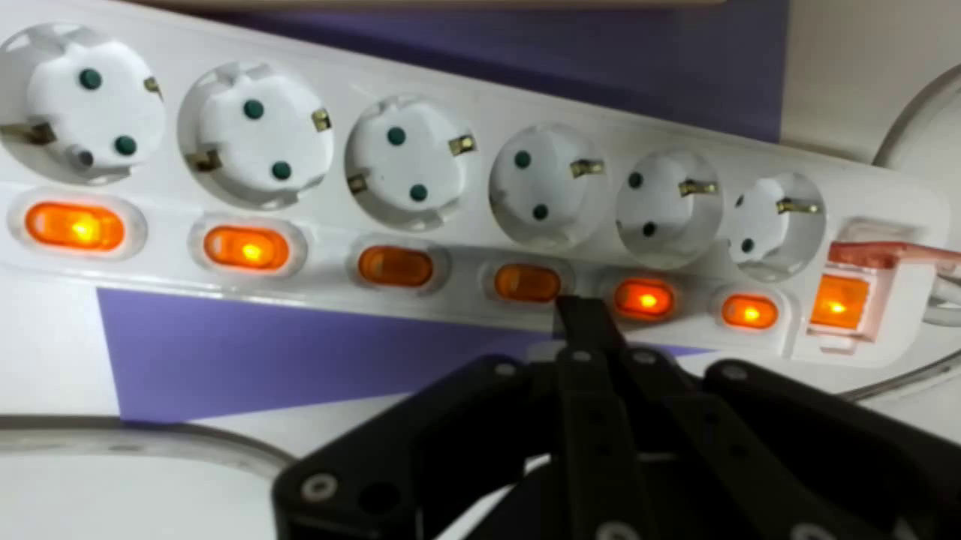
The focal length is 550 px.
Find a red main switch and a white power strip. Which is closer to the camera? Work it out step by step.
Red main switch: pixel (838, 302), depth ≈ 20.7 cm
White power strip: pixel (481, 217), depth ≈ 16.7 cm
Comparison: 16.7 < 20.7
Closer to the camera: white power strip
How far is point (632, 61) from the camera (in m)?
0.21
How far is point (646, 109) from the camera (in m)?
0.21
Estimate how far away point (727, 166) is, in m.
0.18
